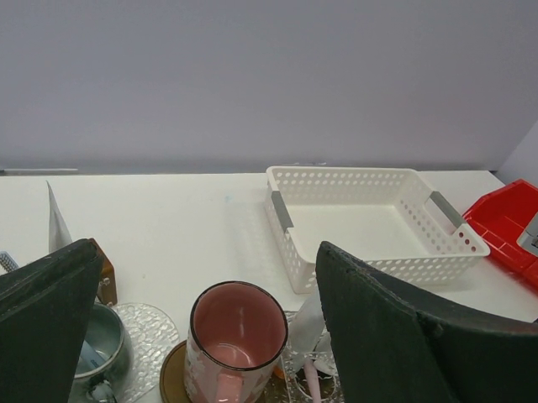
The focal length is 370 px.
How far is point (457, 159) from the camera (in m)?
0.839
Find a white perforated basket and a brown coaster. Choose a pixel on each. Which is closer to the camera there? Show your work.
White perforated basket: pixel (369, 209), depth: about 69.1 cm
Brown coaster: pixel (171, 386), depth: about 38.3 cm
Depths: 38.3 < 69.1
Closer: brown coaster
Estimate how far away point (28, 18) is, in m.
0.506
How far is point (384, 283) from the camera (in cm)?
9.5
